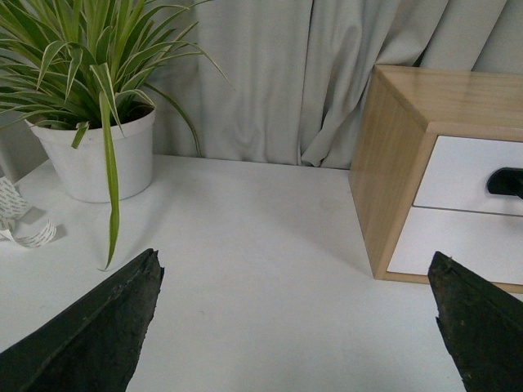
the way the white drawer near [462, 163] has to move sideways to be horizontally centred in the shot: left.
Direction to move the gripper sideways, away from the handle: left.
